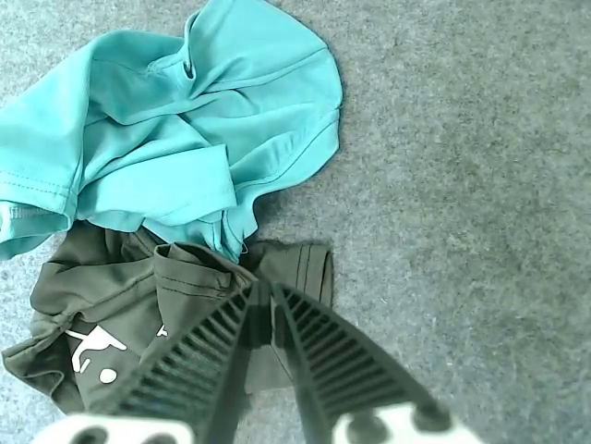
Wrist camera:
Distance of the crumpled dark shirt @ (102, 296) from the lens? 26.7 cm
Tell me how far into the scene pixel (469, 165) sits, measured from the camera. 29.7 cm
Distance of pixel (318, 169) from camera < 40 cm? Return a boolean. true
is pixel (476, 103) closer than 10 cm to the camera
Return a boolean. false
